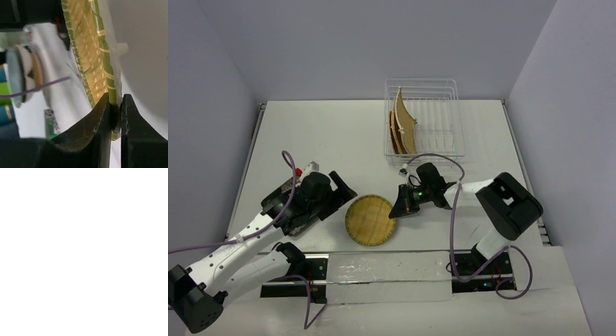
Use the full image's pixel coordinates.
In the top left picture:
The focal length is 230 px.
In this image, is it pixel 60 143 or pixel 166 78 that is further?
pixel 166 78

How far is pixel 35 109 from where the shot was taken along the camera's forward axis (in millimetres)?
1260

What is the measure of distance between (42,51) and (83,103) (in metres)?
0.392

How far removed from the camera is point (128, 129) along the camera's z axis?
8.4 centimetres

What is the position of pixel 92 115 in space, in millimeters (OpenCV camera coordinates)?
(4, 14, 103)

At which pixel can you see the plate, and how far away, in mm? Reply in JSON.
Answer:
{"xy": [84, 36], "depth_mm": 235}

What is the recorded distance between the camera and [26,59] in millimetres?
845

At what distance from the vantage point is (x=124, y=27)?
0.765ft

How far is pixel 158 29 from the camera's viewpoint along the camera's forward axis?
179 mm

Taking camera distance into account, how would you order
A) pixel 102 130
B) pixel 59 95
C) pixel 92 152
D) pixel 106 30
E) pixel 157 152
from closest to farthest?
pixel 157 152, pixel 92 152, pixel 102 130, pixel 106 30, pixel 59 95

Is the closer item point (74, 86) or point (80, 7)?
point (80, 7)

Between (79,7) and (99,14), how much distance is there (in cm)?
11.2

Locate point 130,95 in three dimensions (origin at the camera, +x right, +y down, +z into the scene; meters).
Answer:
(0.028, 0.007, 0.134)

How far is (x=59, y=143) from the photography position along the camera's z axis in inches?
2.95

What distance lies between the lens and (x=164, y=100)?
194 mm

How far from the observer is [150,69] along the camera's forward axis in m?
0.205

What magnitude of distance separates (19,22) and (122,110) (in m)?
0.357

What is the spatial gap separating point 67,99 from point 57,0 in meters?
0.261
